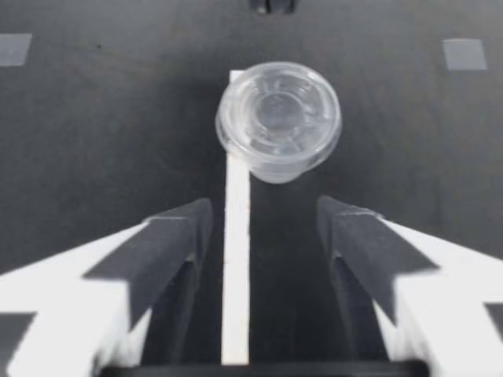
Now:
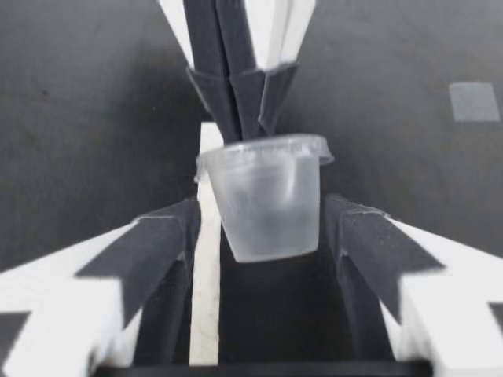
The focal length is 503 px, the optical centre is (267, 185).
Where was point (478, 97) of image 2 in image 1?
[468, 51]
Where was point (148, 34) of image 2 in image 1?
[185, 0]
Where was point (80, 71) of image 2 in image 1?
[128, 30]
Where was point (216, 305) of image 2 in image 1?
[247, 214]
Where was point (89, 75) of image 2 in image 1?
[136, 33]
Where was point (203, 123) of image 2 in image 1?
[231, 72]
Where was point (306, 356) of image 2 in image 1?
[323, 254]
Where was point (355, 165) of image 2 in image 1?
[363, 105]
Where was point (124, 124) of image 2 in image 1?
[167, 72]
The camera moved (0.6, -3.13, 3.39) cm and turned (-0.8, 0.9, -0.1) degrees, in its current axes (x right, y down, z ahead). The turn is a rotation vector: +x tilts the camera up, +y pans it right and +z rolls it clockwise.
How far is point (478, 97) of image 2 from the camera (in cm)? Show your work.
In image 1: (468, 51)
Lens distortion: small
With the camera's turn undone = (468, 51) rotated by (0.8, -0.9, 0.1) degrees = (460, 45)
Shift in y = 45 - 97 = -52 px
Pixels from centre = 45 - 185 = -140 px
Depth = (focal length · move down - pixels from centre · move ahead) / shift = (503 · (-3.13) - (-140) · 3.39) / (-52) = (-1574.39 - (-474.6)) / (-52) = -1099.79 / (-52) = 21.1 cm
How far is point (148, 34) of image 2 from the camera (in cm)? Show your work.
In image 1: (185, 0)
Lens distortion: small
With the camera's turn undone = (185, 0) rotated by (0.8, -0.9, 0.1) degrees = (177, -9)
Shift in y = -9 - 34 = -43 px
Pixels from centre = -9 - 185 = -194 px
Depth = (focal length · move down - pixels from centre · move ahead) / shift = (503 · (-3.13) - (-194) · 3.39) / (-43) = (-1574.39 - (-657.66)) / (-43) = -916.73 / (-43) = 21.3 cm
